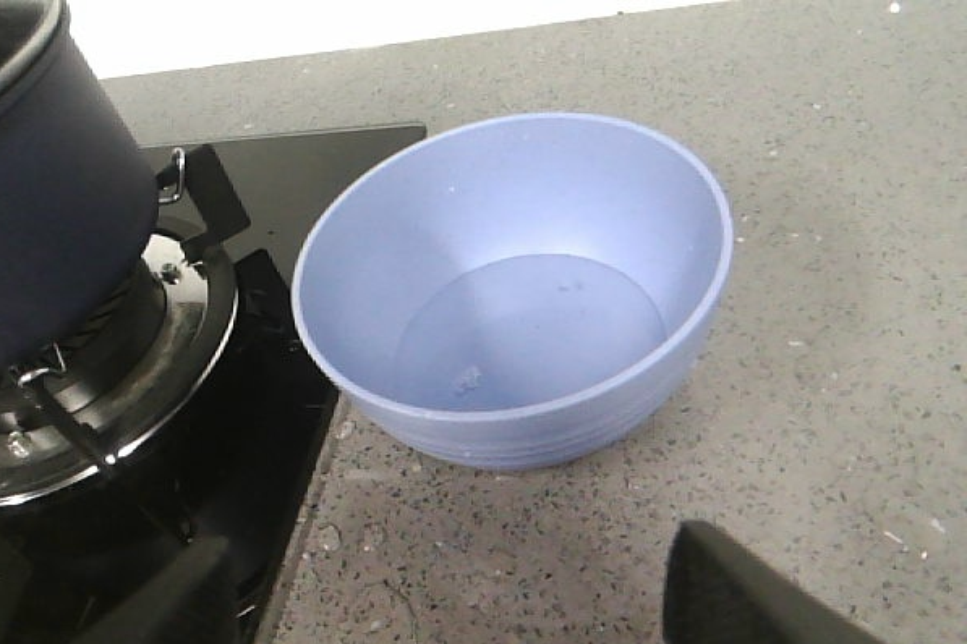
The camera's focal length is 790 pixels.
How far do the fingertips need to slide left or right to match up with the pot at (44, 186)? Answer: From here, 5.4 in to the left.
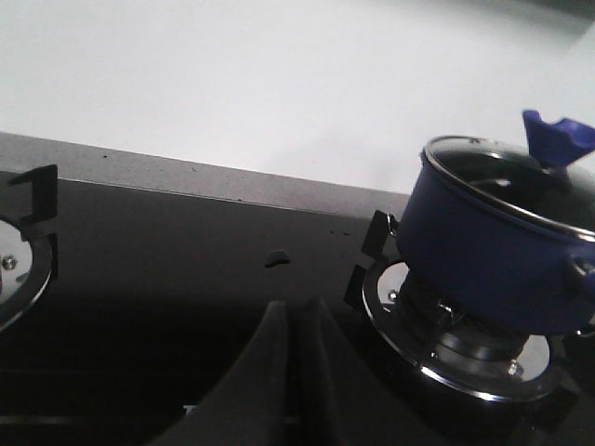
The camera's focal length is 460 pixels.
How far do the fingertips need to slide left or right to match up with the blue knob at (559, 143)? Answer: From here, 6.9 in to the right.
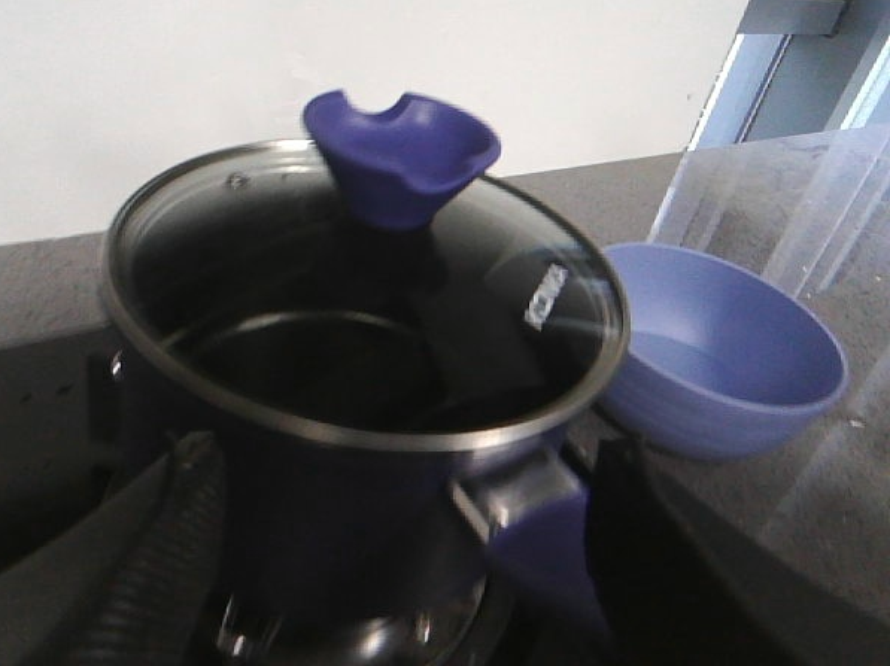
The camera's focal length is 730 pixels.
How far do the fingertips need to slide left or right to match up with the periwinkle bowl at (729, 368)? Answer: From here, 7.8 in to the right.
